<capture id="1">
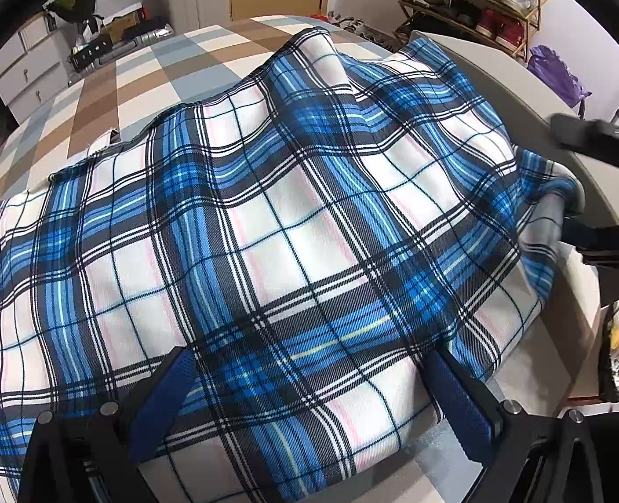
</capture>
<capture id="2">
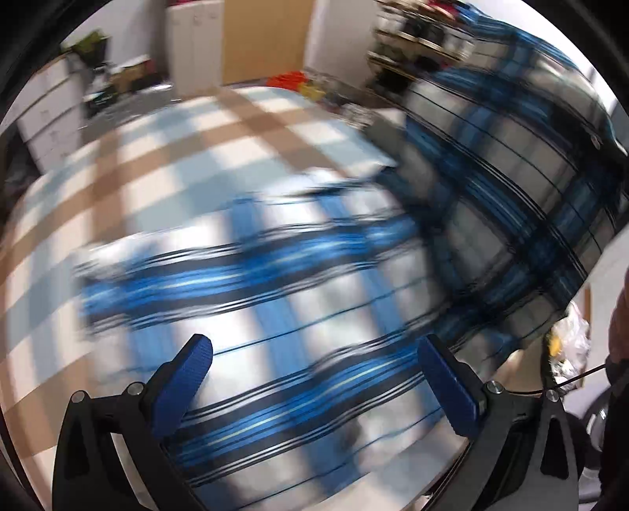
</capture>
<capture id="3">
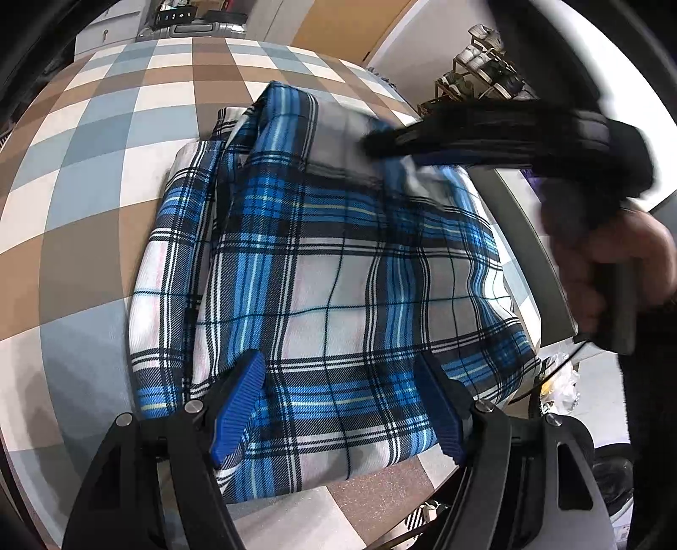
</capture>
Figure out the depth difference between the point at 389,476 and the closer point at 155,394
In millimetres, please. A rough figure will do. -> 47
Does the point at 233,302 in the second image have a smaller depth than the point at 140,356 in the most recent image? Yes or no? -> no
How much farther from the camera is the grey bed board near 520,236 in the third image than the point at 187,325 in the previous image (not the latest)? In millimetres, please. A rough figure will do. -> 248
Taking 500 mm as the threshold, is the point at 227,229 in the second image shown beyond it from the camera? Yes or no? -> no
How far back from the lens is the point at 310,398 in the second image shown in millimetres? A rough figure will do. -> 148
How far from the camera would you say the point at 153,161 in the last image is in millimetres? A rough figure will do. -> 146
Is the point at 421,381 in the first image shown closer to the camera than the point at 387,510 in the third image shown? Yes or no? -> yes
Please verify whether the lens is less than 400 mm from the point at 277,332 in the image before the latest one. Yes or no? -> yes
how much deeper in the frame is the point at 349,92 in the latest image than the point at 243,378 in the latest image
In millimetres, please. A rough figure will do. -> 235
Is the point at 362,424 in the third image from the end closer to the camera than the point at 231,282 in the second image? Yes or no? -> yes
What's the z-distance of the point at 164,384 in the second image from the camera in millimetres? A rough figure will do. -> 65
